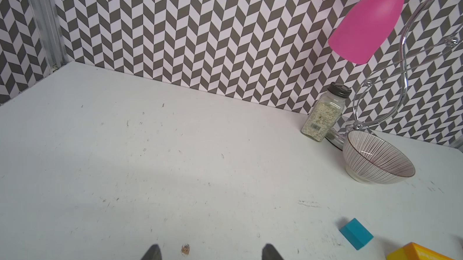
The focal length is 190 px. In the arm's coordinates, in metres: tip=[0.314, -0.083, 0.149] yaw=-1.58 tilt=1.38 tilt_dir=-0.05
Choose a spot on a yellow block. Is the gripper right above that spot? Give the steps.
Yellow block: pixel (413, 258)
Going straight down, the gripper lands: below the image
Offset right in the image ≈ 0.280 m
Offset up in the image ≈ 0.064 m
Image right, in the arm's axes = (cos(yaw), sin(yaw)) = (cos(-1.58), sin(-1.58)) = (-0.009, -1.000)
Image up, in the arm's axes = (-sin(yaw), cos(yaw)) = (1.000, -0.009)
Move = offset right × image right + offset up × image up = 0.280 × (-0.009, -1.000) + 0.064 × (1.000, -0.009) = (0.061, -0.281) m
Target = tip + move = (0.314, -0.083) + (0.061, -0.281) = (0.375, -0.364) m
Distance to move = √(0.061² + (-0.281)²) = 0.288 m
Lined up (within 0.02 m)? 0.288 ≥ 0.02, so no
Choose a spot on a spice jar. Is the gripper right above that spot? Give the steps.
Spice jar: pixel (327, 110)
Going straight down, the gripper lands: below the image
Offset right in the image ≈ 0.264 m
Offset up in the image ≈ 0.315 m
Image right, in the arm's axes = (cos(yaw), sin(yaw)) = (cos(-1.58), sin(-1.58)) = (-0.009, -1.000)
Image up, in the arm's axes = (-sin(yaw), cos(yaw)) = (1.000, -0.009)
Move = offset right × image right + offset up × image up = 0.264 × (-0.009, -1.000) + 0.315 × (1.000, -0.009) = (0.313, -0.267) m
Target = tip + move = (0.314, -0.083) + (0.313, -0.267) = (0.627, -0.350) m
Distance to move = √(0.313² + (-0.267)²) = 0.411 m
Lined up (within 0.02 m)? 0.411 ≥ 0.02, so no
